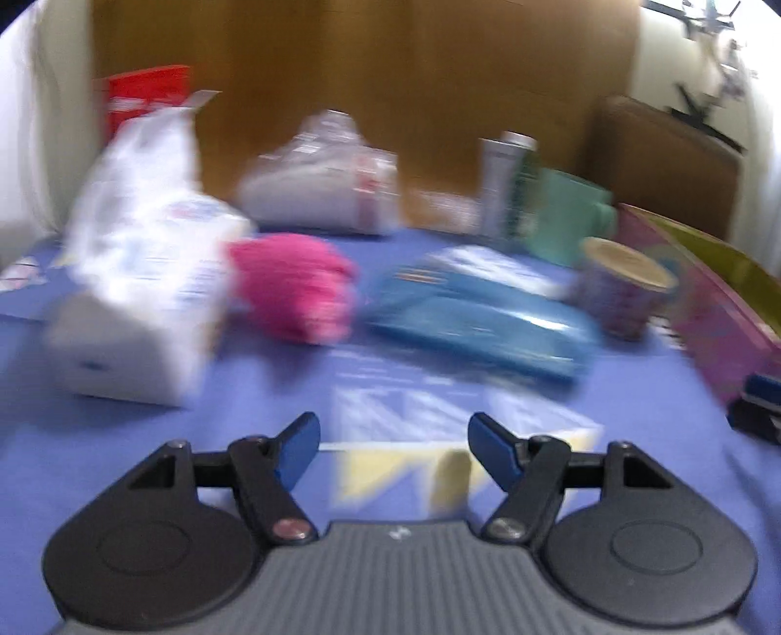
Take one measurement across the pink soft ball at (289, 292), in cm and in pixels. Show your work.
Actual span: about 5.7 cm
Endpoints: (287, 341), (292, 233)
Span in pixels = sqrt((292 - 287)^2 + (341 - 233)^2) = 108 px
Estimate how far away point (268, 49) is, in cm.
30.6
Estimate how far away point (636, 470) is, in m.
0.08
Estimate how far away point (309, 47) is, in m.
0.31
